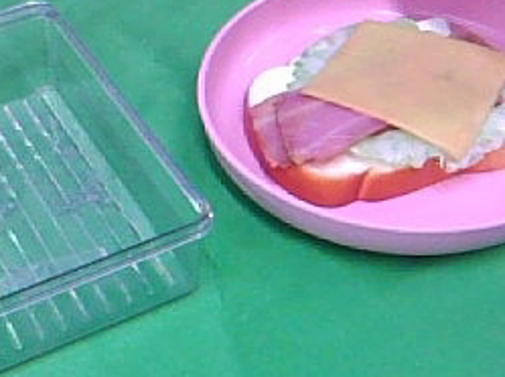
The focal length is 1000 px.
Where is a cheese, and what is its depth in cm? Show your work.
Position in the image: (435, 86)
Opposite edges: (343, 46), (490, 110)
Apparent size = sqrt((490 - 343)^2 + (110 - 46)^2) = 160 px
Physical size: about 8.5 cm
Distance from the camera = focal length * physical size / apparent size = 1000 * 8.5 / 160 = 53.1 cm
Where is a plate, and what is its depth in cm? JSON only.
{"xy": [475, 209], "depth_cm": 49.4}
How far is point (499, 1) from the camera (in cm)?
56.1
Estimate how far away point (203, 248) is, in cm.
48.5
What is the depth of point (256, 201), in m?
0.491
